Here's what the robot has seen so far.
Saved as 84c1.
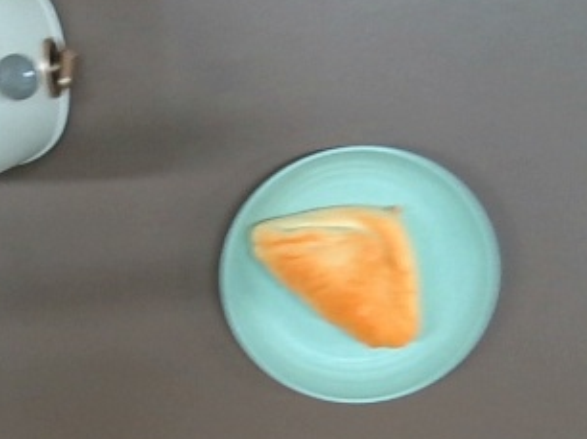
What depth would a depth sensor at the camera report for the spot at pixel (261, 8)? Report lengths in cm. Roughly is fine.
52 centimeters.
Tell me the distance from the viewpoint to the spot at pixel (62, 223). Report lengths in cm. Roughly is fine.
56 centimeters.
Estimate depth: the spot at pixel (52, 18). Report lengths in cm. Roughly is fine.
51 centimeters.
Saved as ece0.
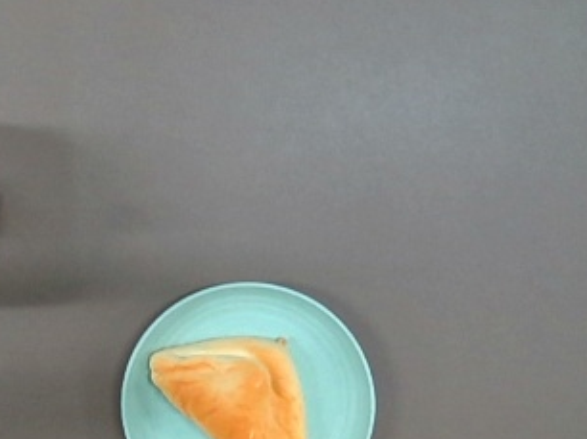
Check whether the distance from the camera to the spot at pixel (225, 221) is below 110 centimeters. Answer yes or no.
Yes.
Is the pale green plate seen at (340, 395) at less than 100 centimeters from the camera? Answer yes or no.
Yes.
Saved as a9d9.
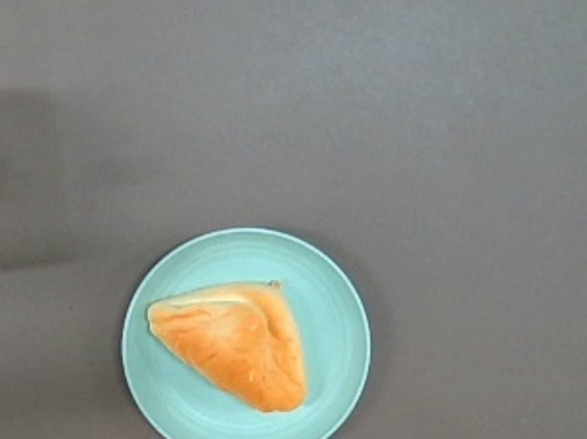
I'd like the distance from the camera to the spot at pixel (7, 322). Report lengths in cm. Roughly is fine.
59 centimeters.
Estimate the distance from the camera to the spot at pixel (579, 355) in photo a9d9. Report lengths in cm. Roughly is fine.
63 centimeters.
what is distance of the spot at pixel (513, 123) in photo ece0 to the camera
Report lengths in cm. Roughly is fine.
59 centimeters.
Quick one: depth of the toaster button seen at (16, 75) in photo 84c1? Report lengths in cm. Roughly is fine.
39 centimeters.
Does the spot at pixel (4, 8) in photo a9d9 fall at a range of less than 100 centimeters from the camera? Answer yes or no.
Yes.
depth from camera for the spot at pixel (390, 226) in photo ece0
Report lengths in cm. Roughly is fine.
59 centimeters.
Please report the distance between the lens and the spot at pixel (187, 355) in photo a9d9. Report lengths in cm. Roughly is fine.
57 centimeters.
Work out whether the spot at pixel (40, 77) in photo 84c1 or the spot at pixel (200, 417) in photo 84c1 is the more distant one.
The spot at pixel (200, 417) in photo 84c1.
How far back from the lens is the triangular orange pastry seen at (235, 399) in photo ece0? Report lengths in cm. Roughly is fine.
54 centimeters.
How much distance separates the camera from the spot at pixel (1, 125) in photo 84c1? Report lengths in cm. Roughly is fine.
41 centimeters.
